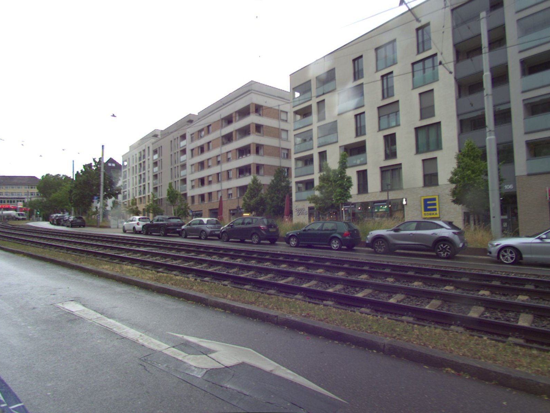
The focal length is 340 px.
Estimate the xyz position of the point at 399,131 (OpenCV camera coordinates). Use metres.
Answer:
(11.33, -6.61, 31.88)

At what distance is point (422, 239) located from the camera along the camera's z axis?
47.6 feet

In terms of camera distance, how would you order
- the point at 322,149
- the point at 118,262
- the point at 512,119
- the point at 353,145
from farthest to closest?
1. the point at 322,149
2. the point at 353,145
3. the point at 512,119
4. the point at 118,262

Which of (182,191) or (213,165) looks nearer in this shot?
(213,165)

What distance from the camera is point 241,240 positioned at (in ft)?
67.4

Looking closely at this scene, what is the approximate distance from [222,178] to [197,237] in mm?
32456

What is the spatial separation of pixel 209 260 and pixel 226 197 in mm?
42748

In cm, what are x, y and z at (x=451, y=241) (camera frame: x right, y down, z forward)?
(696, 134, 1385)

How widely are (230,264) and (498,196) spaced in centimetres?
1354

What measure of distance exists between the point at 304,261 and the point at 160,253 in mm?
6015

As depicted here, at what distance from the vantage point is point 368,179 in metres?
40.4

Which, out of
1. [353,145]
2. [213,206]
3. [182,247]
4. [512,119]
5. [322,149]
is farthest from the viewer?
[213,206]

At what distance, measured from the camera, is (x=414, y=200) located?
30.6 m

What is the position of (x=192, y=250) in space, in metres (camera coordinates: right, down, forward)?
(-3.95, 2.03, 16.25)

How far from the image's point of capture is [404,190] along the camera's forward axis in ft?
103

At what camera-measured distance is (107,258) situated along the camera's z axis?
454 inches

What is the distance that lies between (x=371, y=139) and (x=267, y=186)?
19.8m

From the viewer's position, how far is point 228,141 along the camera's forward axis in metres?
57.9

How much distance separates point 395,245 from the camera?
1516 cm

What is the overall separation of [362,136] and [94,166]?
35.8 metres

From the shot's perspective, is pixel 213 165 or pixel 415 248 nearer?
pixel 415 248

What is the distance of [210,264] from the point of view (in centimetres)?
1045

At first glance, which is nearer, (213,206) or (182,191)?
(213,206)
